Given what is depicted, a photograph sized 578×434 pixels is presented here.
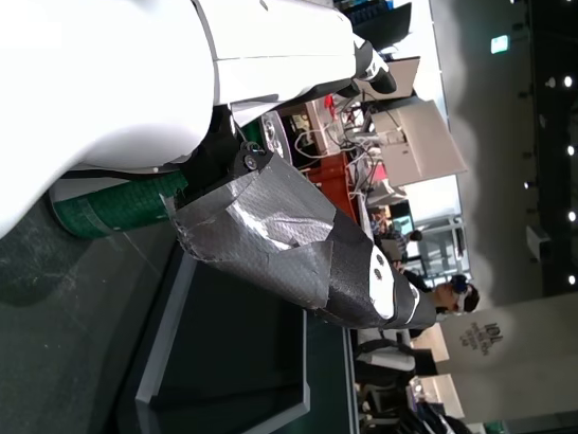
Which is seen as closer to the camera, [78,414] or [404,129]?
[78,414]

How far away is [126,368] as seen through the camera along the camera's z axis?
27.1 centimetres

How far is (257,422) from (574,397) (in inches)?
276.06

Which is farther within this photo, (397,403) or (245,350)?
(397,403)

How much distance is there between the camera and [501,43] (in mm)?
5800

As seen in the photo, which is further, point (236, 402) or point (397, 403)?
point (397, 403)

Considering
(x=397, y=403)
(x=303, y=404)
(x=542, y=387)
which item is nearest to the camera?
(x=303, y=404)

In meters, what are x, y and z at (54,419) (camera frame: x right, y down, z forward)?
(-0.116, 0.100, 0.212)

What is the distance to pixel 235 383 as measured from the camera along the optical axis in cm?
24.9

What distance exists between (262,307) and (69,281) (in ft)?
0.393

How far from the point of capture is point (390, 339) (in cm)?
188.8

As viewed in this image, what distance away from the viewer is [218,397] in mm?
245

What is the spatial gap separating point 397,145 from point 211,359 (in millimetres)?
1688

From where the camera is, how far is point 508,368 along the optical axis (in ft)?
18.370

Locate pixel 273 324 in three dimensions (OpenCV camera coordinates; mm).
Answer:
(-10, 70, 276)

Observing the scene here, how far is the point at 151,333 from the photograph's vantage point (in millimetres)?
287

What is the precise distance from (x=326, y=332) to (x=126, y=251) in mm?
196

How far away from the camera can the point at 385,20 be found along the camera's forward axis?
7.442 feet

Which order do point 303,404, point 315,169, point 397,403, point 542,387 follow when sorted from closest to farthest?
1. point 303,404
2. point 315,169
3. point 397,403
4. point 542,387

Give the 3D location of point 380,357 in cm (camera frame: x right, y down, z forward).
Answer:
(38.3, 58.5, 173.6)

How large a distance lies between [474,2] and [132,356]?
685.1cm

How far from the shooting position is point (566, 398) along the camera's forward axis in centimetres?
557.2

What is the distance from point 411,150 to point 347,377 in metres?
1.547
